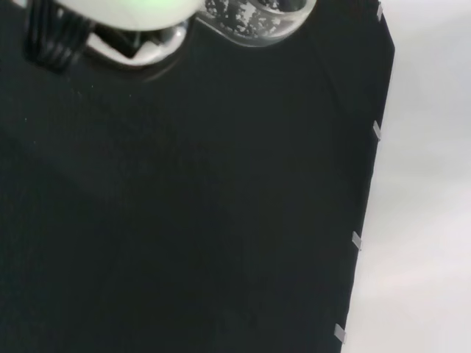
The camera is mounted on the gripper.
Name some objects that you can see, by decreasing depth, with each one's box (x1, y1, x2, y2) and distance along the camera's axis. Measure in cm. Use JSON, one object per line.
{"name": "grey tape piece", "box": [352, 232, 362, 251], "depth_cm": 80.3}
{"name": "grey tape piece", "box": [334, 324, 347, 344], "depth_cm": 72.2}

